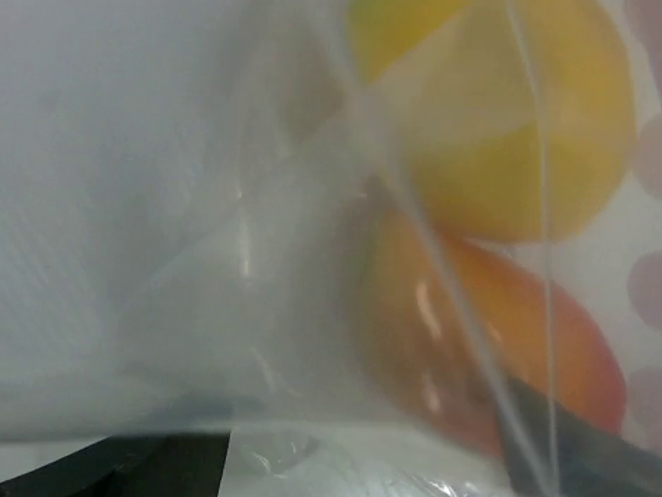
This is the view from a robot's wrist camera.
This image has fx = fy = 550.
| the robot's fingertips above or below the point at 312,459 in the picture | above |
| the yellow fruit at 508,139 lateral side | right |
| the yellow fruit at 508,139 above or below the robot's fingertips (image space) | above |
